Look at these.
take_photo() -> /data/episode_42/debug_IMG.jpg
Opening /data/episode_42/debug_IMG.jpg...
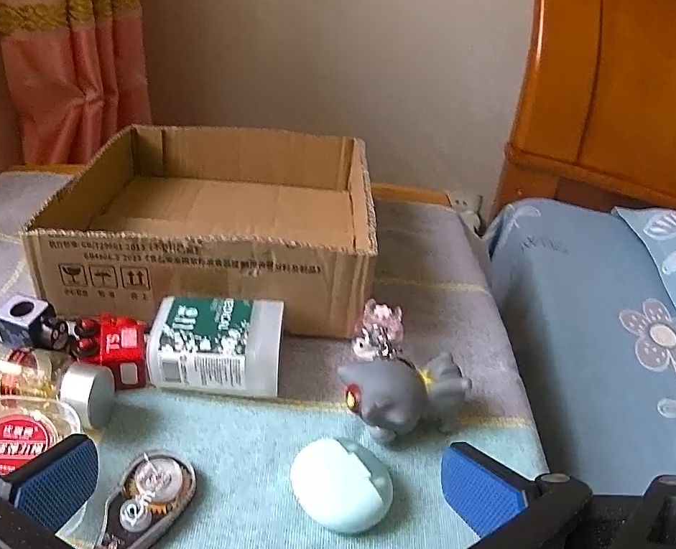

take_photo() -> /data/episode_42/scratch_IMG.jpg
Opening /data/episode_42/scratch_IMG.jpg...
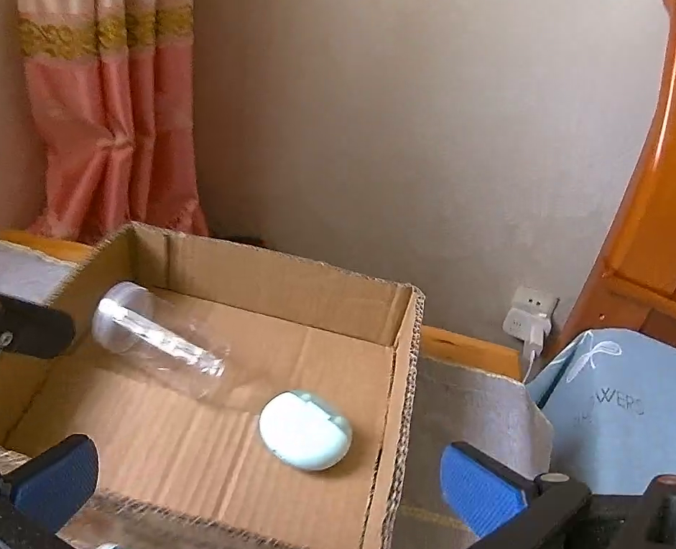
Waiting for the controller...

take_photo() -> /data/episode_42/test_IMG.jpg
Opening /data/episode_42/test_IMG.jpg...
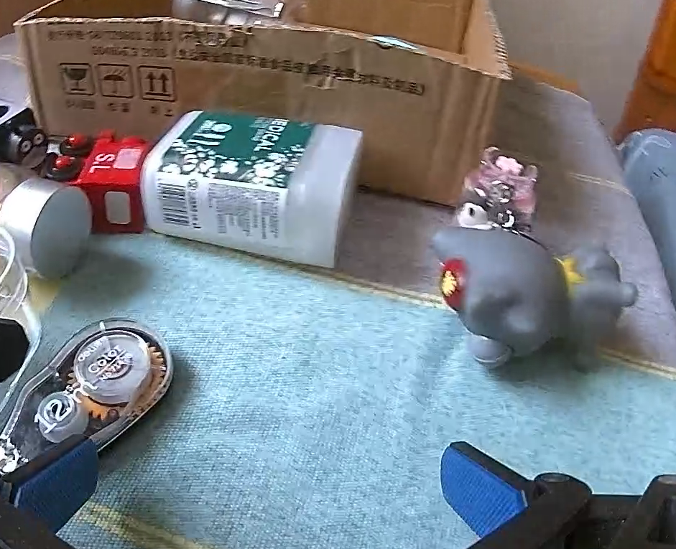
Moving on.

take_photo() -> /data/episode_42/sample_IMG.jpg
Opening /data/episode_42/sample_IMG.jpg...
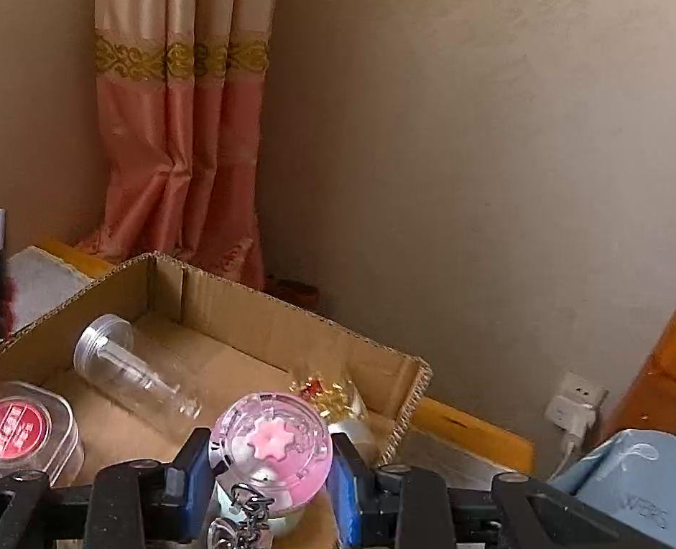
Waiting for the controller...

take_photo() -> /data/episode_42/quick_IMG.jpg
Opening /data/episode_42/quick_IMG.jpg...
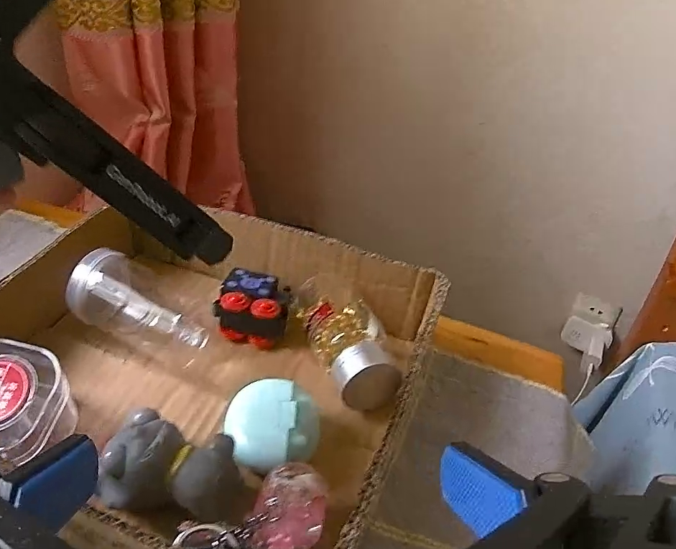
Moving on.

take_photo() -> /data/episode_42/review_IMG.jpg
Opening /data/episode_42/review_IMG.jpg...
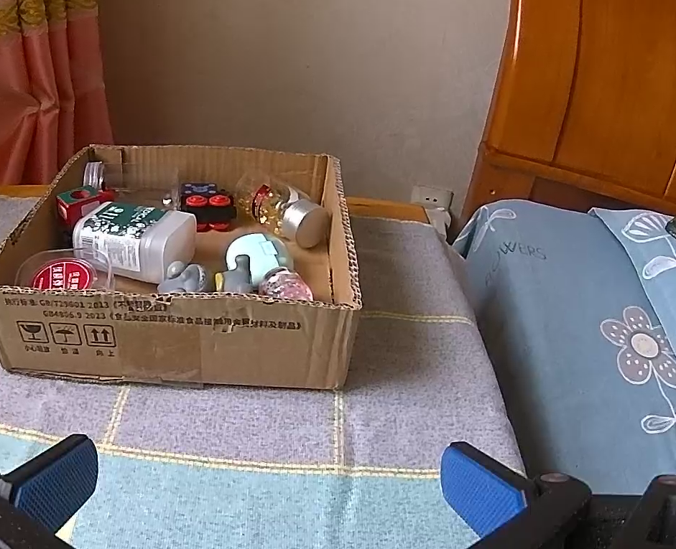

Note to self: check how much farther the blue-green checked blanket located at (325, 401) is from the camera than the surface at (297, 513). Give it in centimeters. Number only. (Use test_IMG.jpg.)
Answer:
3.1
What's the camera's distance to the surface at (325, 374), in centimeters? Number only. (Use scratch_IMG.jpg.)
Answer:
41.3
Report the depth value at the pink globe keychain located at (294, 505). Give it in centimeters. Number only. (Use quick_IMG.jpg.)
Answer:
22.7
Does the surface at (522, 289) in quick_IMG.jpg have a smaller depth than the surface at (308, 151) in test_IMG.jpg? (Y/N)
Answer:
N
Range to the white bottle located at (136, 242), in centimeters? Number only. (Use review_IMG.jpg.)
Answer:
37.7
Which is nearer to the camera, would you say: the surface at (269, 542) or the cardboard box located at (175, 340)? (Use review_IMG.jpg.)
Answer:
surface at (269, 542)
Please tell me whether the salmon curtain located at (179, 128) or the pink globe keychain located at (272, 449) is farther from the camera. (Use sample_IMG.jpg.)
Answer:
salmon curtain
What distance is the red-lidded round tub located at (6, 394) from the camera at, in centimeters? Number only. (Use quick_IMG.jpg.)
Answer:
24.4
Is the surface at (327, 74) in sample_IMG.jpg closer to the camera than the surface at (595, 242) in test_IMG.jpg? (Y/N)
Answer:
N
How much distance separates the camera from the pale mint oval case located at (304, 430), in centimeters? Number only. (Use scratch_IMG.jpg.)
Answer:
32.4
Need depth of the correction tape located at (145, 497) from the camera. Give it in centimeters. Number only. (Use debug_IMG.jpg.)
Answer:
25.5
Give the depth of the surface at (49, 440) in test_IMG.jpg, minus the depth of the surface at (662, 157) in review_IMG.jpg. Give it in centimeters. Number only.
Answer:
-69.8
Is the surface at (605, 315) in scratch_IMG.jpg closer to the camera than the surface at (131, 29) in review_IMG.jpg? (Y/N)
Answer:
Y
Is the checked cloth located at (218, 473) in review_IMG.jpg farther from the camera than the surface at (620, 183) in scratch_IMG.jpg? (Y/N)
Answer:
N
